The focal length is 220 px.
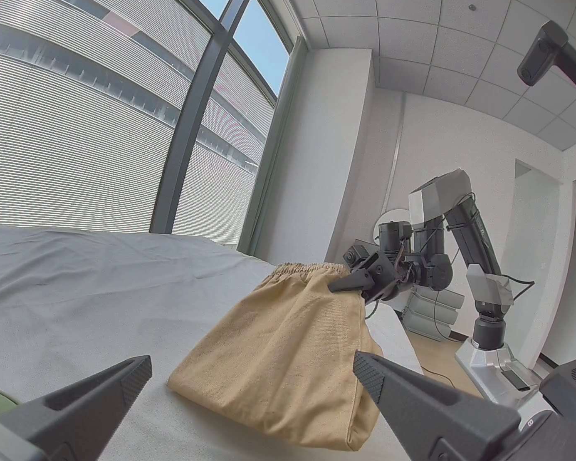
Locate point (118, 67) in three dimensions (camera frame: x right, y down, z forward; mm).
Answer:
(-867, -934, 796)

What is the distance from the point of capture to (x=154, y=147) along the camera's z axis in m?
1.204

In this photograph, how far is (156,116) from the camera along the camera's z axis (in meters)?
1.150

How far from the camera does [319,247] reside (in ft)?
7.138

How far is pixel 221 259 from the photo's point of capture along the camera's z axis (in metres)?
1.092

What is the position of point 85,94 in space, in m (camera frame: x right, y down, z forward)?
(-0.958, -0.721, 0.682)

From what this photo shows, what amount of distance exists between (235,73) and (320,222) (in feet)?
5.316

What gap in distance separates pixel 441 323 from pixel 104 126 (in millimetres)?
3422

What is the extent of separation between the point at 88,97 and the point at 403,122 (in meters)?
3.309

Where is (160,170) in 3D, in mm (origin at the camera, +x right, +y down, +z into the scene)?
(-858, -433, 1298)

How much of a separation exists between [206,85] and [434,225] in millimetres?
1595

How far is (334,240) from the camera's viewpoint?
2339 mm

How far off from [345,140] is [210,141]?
134.1 cm

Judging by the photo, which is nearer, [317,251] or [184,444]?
[184,444]

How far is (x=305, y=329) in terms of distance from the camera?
0.727 ft

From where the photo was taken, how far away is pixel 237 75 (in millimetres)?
1710

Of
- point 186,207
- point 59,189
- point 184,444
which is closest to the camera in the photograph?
point 184,444

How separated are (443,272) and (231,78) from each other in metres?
2.060

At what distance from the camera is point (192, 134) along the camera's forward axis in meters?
1.316

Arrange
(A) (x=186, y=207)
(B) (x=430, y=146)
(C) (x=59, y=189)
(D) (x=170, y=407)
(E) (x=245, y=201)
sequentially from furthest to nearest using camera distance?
(B) (x=430, y=146) > (E) (x=245, y=201) > (A) (x=186, y=207) > (C) (x=59, y=189) > (D) (x=170, y=407)

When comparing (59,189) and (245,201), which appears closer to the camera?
(59,189)

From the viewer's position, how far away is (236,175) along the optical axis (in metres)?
1.973

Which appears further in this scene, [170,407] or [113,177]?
[113,177]
